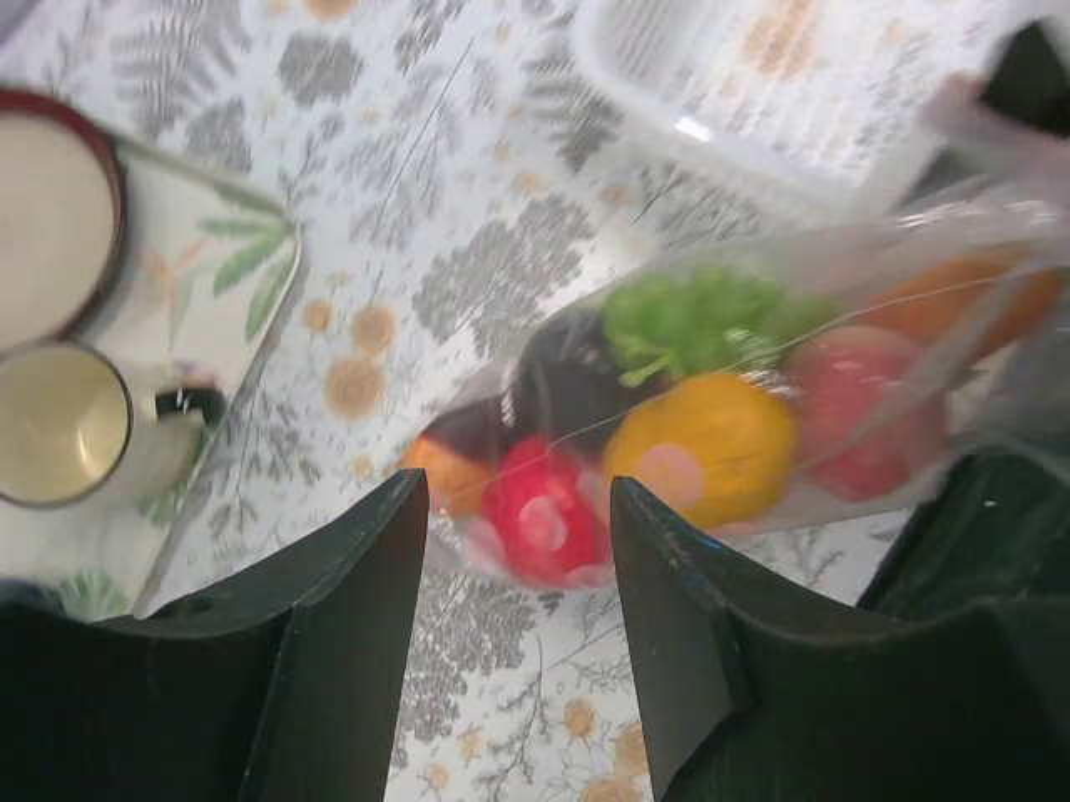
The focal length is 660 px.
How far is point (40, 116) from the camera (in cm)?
44.4
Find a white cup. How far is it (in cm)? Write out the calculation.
Pixel: (97, 433)
Opposite edges: (112, 363), (112, 505)
Apparent size = 505 - 363 = 142 px
Real size ≈ 7.9 cm
Distance from the camera = focal length · real size / apparent size = 660 · 7.9 / 142 = 36.7 cm
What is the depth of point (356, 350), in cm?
43.1
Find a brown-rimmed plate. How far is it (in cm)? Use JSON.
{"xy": [61, 171], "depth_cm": 44.1}
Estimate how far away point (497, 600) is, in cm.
40.7
